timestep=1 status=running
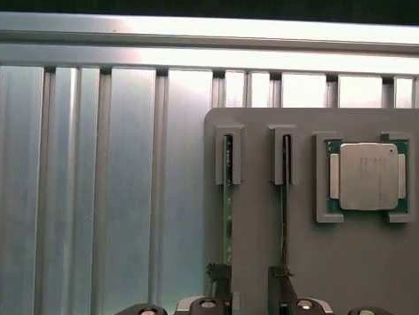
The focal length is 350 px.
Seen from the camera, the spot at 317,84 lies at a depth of 23.9 centimetres.
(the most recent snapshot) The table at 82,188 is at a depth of 25.0 centimetres.
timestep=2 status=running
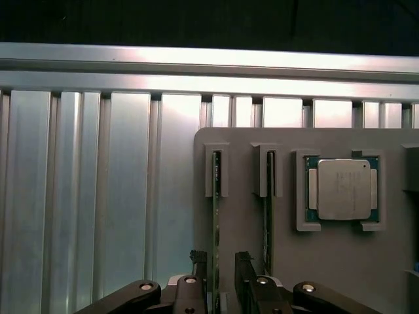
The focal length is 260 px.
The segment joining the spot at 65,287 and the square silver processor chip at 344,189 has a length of 22.1 centimetres.
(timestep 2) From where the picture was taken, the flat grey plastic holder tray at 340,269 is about 19.1 centimetres away.
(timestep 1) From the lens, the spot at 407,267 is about 23.0 centimetres away.
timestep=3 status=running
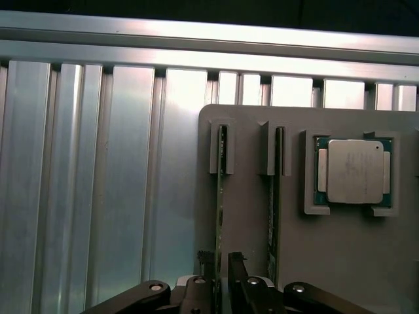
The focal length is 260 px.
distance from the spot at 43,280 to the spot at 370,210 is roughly 24.0 centimetres
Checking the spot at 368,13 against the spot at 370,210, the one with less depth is the spot at 370,210.
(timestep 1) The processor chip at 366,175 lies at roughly 21.7 centimetres from the camera.
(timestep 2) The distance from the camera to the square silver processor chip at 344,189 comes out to 17.9 centimetres.
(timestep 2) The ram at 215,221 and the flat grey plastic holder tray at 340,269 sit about 10.3 centimetres from each other.
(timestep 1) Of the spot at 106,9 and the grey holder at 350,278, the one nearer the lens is the grey holder at 350,278.
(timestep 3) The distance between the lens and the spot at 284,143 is 16.2 centimetres.
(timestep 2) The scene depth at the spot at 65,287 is 19.8 centimetres.
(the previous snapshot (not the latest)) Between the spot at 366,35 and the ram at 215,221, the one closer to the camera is the ram at 215,221.
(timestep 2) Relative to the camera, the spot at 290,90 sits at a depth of 20.3 centimetres.
